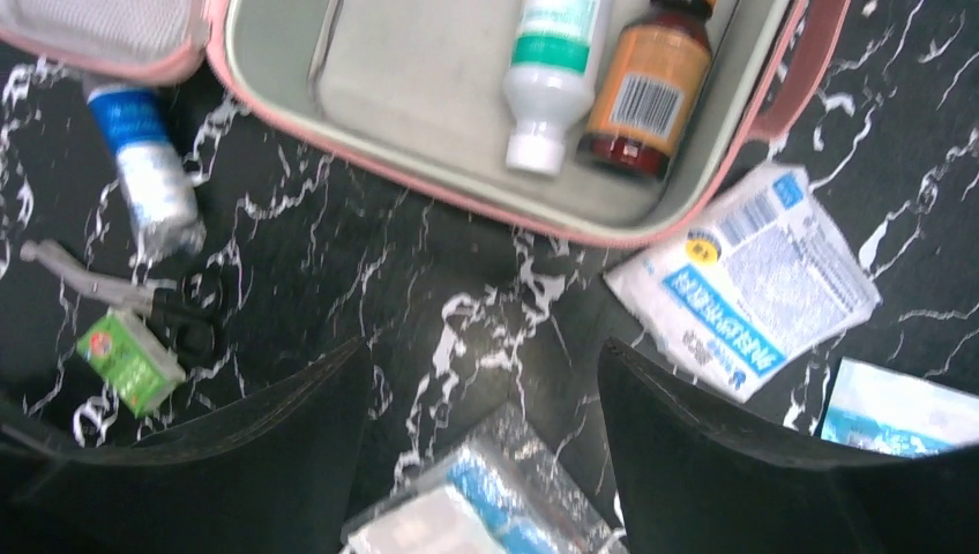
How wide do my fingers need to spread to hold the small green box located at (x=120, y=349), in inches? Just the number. 1.5
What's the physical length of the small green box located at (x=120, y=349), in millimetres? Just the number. 63
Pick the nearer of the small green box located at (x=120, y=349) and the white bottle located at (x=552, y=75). white bottle
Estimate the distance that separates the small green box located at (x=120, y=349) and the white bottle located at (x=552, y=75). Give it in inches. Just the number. 11.9
